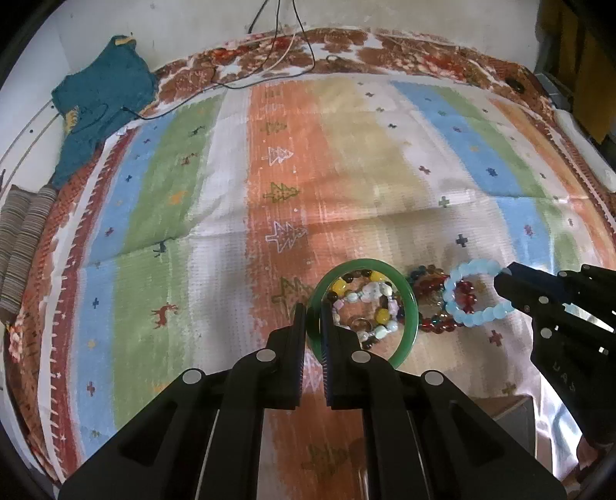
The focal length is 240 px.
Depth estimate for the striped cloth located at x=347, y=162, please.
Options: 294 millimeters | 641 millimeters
294 millimeters
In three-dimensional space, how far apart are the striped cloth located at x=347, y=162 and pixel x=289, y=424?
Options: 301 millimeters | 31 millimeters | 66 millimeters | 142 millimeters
301 millimeters
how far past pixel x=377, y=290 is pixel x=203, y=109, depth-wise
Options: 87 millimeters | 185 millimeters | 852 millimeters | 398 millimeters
185 millimeters
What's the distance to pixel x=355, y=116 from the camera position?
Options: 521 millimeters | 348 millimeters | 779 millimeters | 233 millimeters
348 millimeters
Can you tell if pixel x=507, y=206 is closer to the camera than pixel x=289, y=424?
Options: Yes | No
No
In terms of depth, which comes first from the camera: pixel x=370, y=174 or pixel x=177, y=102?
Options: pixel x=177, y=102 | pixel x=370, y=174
pixel x=370, y=174
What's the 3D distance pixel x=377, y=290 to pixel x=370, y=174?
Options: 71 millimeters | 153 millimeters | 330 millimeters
153 millimeters
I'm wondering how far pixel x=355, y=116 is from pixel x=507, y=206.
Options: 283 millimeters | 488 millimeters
283 millimeters
